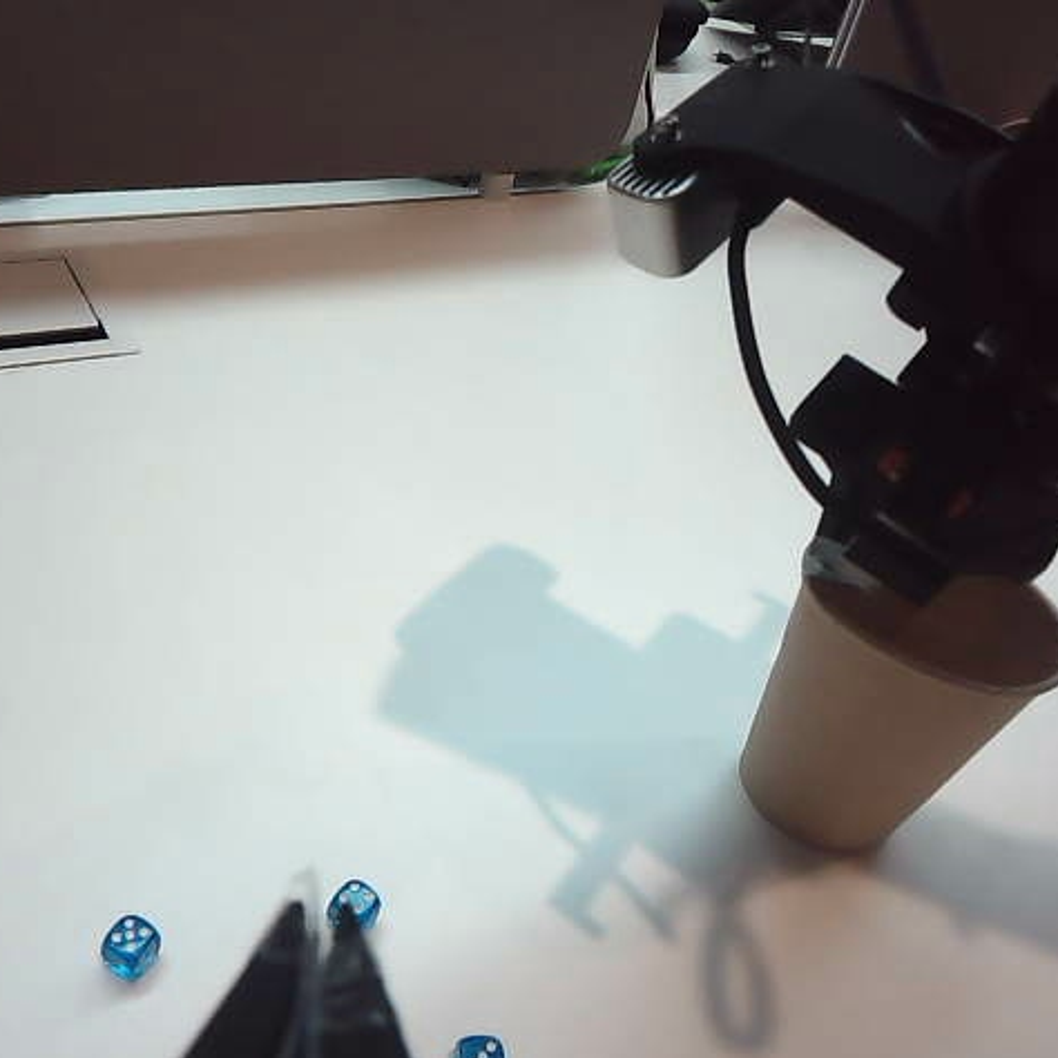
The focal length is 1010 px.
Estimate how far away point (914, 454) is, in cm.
24.0
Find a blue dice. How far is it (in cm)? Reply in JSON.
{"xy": [130, 945], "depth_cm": 26.8}
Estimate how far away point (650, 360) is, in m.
0.587
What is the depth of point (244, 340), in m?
0.539
